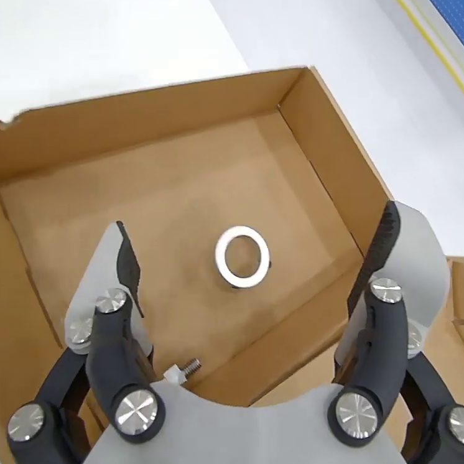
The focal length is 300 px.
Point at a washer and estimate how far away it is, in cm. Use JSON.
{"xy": [220, 255], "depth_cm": 25.7}
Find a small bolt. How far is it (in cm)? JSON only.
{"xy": [184, 371], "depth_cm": 22.2}
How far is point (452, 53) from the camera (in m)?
2.110
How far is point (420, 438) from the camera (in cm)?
7.2
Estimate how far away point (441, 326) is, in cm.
27.2
